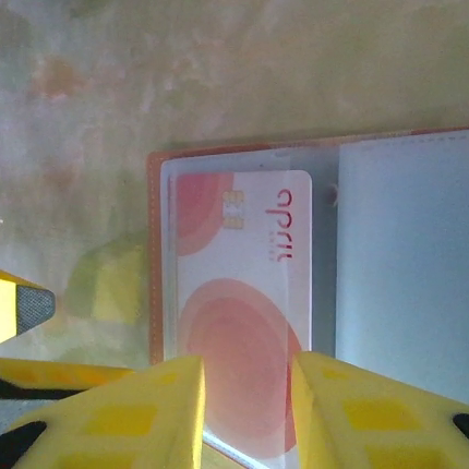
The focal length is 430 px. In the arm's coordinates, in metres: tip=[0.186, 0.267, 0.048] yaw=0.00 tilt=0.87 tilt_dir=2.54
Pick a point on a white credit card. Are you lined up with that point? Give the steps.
White credit card: at (243, 273)
Spot straight below the gripper: (313, 347)
Error right in the picture: about -0.023 m
Error up in the picture: about 0.018 m
Picture right, in the arm's axes = (cos(yaw), sin(yaw)) = (cos(0.00), sin(0.00)) = (1.000, 0.000)
Picture up, in the arm's axes = (-sin(yaw), cos(yaw)) = (0.000, 1.000)
Move = error right * picture right + error up * picture up = -0.023 * (1.000, 0.000) + 0.018 * (0.000, 1.000) = (-0.023, 0.018) m
Target = tip + move = (0.186, 0.267) + (-0.023, 0.018) = (0.163, 0.285) m
Distance to move = sqrt((-0.023)^2 + 0.018^2) = 0.029 m
Lined up (within 0.02 m)? 0.029 >= 0.02, so no
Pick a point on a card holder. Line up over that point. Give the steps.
Card holder: at (456, 251)
Spot straight below the gripper: (313, 347)
Error right in the picture: about 0.035 m
Error up in the picture: about 0.027 m
Picture right, in the arm's axes = (cos(yaw), sin(yaw)) = (cos(0.00), sin(0.00)) = (1.000, 0.000)
Picture up, in the arm's axes = (-sin(yaw), cos(yaw)) = (0.000, 1.000)
Move = error right * picture right + error up * picture up = 0.035 * (1.000, 0.000) + 0.027 * (0.000, 1.000) = (0.035, 0.027) m
Target = tip + move = (0.186, 0.267) + (0.035, 0.027) = (0.221, 0.294) m
Distance to move = sqrt(0.035^2 + 0.027^2) = 0.044 m
Lined up to begin with (within 0.02 m)? 0.044 >= 0.02, so no
